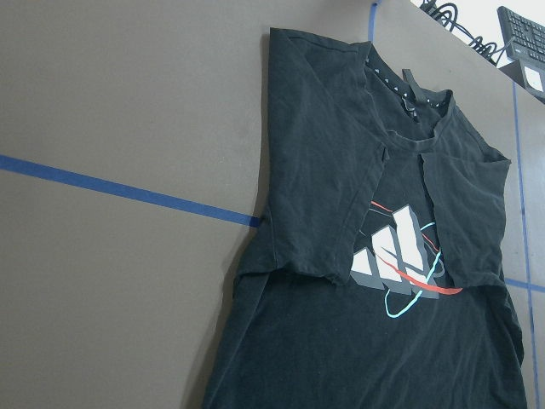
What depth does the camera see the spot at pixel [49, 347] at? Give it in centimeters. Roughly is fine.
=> Roughly 27cm
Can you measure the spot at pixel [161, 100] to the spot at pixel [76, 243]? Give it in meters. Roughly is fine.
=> Roughly 0.14m
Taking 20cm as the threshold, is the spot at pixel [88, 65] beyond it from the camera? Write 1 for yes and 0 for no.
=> 1
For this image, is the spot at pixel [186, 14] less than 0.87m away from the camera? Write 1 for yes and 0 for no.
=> 1
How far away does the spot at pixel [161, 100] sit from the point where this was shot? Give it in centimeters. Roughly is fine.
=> Roughly 35cm
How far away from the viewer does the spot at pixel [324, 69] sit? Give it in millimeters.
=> Roughly 471mm
